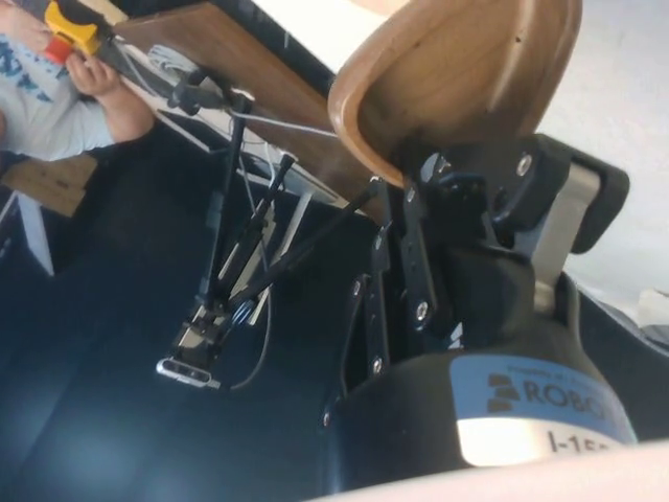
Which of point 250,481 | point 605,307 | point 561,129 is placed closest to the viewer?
point 561,129

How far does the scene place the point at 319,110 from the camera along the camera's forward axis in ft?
2.809

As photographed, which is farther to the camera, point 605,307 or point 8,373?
point 8,373

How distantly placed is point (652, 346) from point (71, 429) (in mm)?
2118

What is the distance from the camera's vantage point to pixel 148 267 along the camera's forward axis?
8.656ft

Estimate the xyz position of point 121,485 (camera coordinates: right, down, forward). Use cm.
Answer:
(-69.2, 72.0, 206.3)

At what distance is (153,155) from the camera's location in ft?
10.050

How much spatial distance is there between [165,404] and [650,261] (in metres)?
1.767

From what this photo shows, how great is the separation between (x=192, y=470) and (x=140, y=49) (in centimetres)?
126.5

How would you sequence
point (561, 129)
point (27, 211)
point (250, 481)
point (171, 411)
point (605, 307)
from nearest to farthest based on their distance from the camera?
point (561, 129), point (605, 307), point (250, 481), point (171, 411), point (27, 211)

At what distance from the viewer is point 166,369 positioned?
1.027 metres

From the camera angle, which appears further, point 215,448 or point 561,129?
point 215,448

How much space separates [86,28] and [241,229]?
1.372ft

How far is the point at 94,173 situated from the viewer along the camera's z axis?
339.1 cm

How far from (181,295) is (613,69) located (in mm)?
2149

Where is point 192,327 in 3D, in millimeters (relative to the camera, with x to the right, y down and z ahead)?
(-242, 111, 1069)

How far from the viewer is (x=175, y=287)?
2.434 m

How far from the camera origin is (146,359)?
2.325m

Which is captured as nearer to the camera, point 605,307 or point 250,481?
point 605,307

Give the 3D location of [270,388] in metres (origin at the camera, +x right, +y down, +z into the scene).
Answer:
(-0.190, 0.361, 1.810)

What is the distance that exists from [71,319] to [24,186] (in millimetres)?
752

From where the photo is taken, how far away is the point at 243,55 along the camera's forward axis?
81.1 cm

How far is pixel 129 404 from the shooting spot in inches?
88.87
